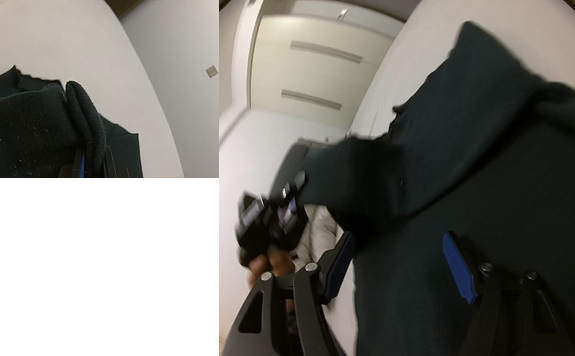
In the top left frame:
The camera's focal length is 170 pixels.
[request] How far is point (192, 92) from me, looking through this camera?
[reply] That's 1.6 m.
[request] How far is point (208, 9) from me, looking through this camera?
[reply] That's 1.6 m.
[request] How far is point (217, 89) from me, looking through this camera?
[reply] That's 1.4 m.
[request] How far is point (80, 160) from me, looking through this camera?
[reply] That's 0.1 m.
[request] How far is point (40, 169) from me, looking through this camera?
[reply] That's 0.1 m.
[request] How far is point (142, 47) from me, looking through this camera?
[reply] That's 2.2 m.
[request] From the camera, how far is point (122, 0)?
[reply] It's roughly 2.5 m from the lens.
[request] Length of the straight line joining point (192, 92) and point (142, 47)?
[reply] I'd say 0.9 m.
